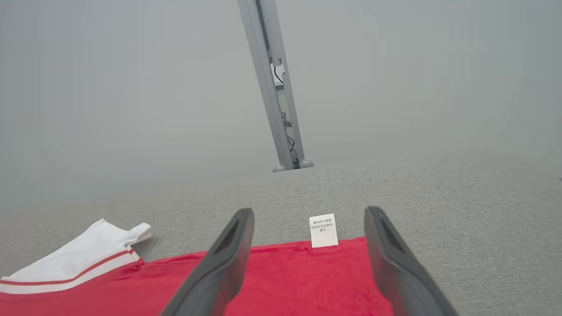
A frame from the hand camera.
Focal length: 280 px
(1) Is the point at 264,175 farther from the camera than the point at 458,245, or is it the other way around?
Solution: The point at 264,175
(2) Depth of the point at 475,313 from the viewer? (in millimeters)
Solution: 172 millimeters
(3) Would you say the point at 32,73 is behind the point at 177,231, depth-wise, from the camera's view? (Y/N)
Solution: Y
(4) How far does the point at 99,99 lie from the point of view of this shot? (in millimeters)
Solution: 719 millimeters
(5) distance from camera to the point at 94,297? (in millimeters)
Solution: 259 millimeters
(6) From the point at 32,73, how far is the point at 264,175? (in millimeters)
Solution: 646 millimeters
